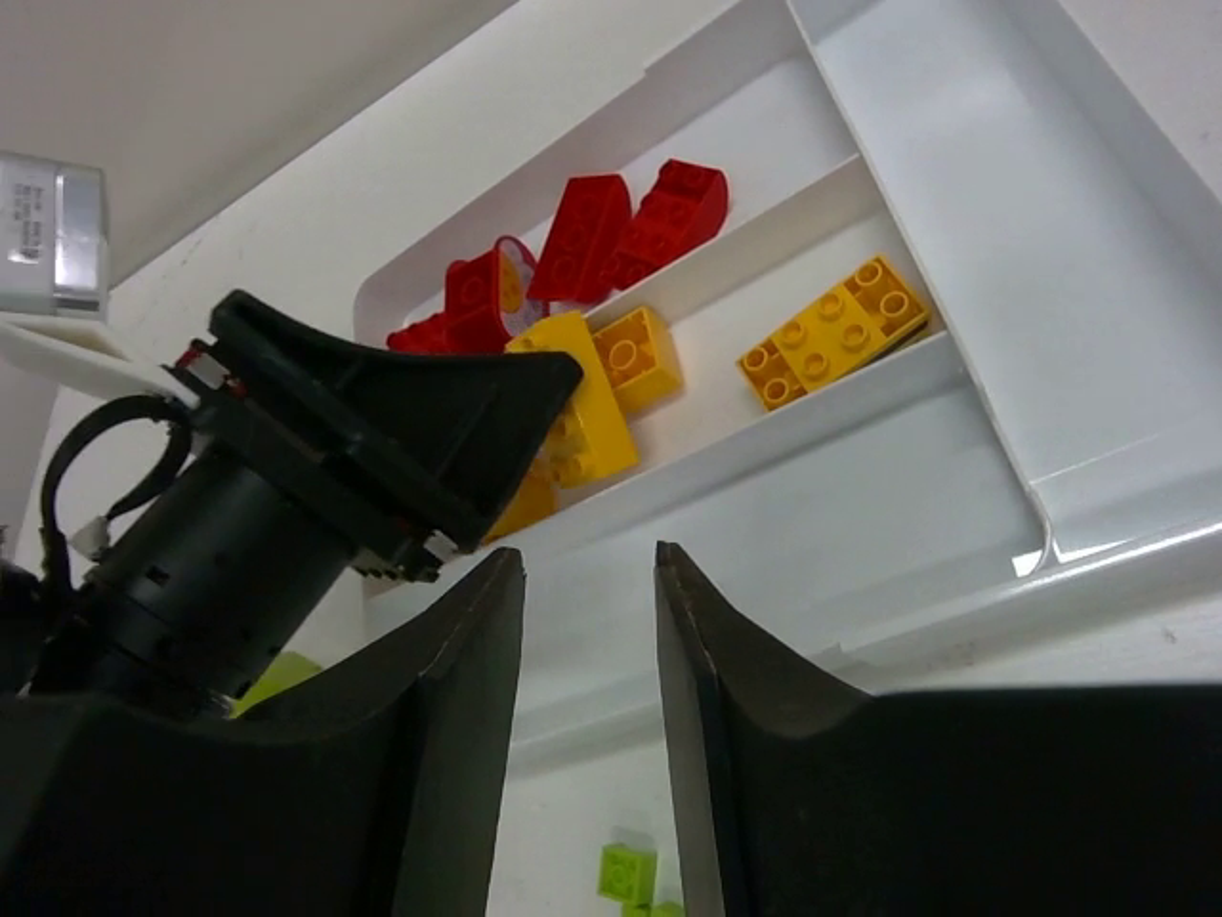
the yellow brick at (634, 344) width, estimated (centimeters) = 2.9
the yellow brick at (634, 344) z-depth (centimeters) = 30.6
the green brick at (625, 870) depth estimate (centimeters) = 25.9
